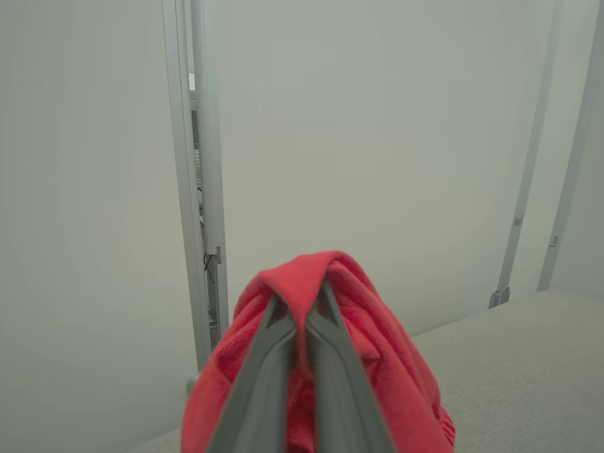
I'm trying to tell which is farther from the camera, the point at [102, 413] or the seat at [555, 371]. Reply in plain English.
The point at [102, 413] lies farther out.

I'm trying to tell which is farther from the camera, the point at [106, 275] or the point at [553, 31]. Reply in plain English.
The point at [553, 31] lies farther out.

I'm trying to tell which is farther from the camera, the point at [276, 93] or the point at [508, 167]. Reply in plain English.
The point at [508, 167] lies farther out.

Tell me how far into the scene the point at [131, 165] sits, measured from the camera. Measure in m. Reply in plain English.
The depth is 0.466 metres.

